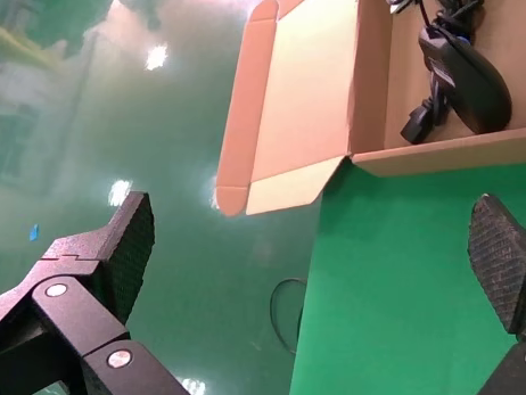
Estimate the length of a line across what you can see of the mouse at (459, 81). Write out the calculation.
Actual size ≈ 4.5 cm
Edge pixels: (442, 93), (489, 62)
Apparent size = √((489 - 442)² + (93 - 62)²) = 56 px
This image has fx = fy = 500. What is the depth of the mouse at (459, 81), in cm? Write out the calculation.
Distance = focal length × actual size / apparent size = 500 × 4.5 / 56 = 40.2 cm
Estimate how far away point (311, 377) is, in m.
0.470
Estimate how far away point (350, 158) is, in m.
0.469
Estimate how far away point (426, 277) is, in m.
0.426
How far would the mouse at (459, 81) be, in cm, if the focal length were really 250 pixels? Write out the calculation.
Distance = focal length × actual size / apparent size = 250 × 4.5 / 56 = 20.1 cm
